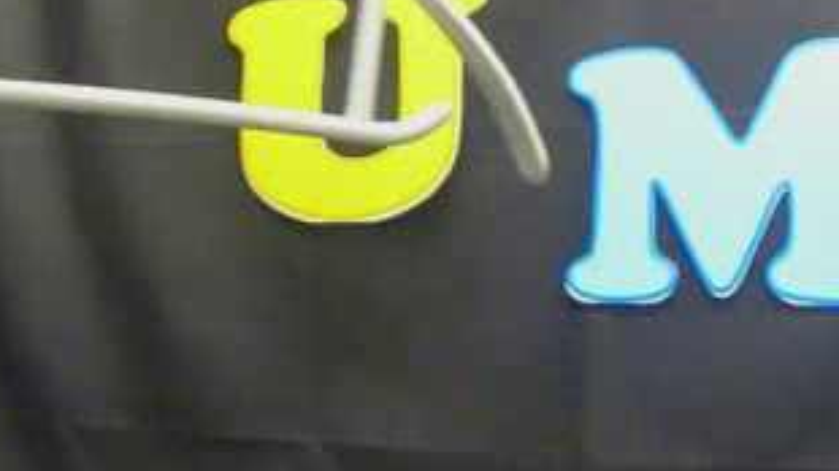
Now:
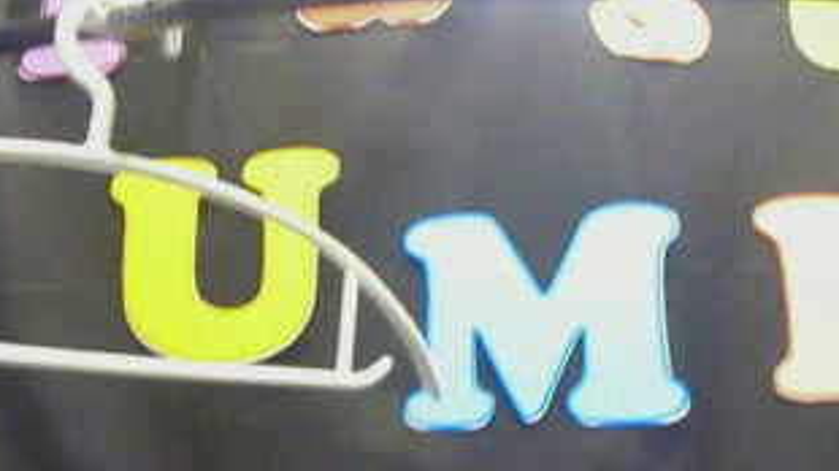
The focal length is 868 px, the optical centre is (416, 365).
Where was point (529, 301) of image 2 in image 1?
[720, 150]
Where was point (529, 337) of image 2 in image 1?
[720, 192]
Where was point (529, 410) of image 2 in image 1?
[719, 282]
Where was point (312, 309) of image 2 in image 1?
[455, 154]
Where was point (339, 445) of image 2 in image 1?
[489, 321]
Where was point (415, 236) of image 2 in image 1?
[581, 73]
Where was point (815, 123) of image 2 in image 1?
out of view
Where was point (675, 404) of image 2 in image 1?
out of view
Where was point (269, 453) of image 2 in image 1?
[405, 329]
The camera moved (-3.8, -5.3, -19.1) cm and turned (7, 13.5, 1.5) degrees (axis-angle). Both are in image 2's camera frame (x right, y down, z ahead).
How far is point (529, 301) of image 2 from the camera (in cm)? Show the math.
Match in image 1: (720, 150)
Lens distortion: too large to triangulate
Estimated depth ~ 104.4 cm
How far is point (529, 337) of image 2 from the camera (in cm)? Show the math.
Match in image 1: (720, 192)
Lens distortion: too large to triangulate
Estimated depth ~ 103.7 cm
